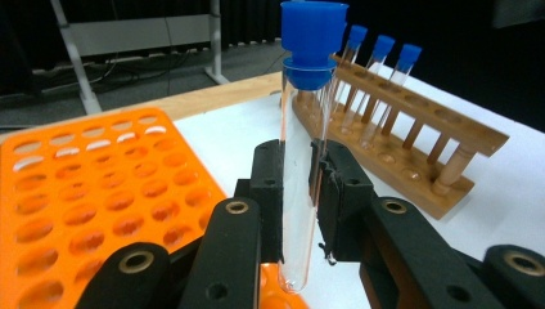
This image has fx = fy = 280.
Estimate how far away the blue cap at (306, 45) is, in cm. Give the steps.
Real size ≈ 1.3 cm
Opposite edges: (283, 45), (341, 45)
Size in pixels = 341 - 283 = 58 px
Distance from the camera = focal length · real size / size in pixels = 280 · 1.3 / 58 = 6.3 cm
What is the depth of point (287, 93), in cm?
6.9
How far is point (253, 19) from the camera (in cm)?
233.4
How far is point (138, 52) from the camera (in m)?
1.948
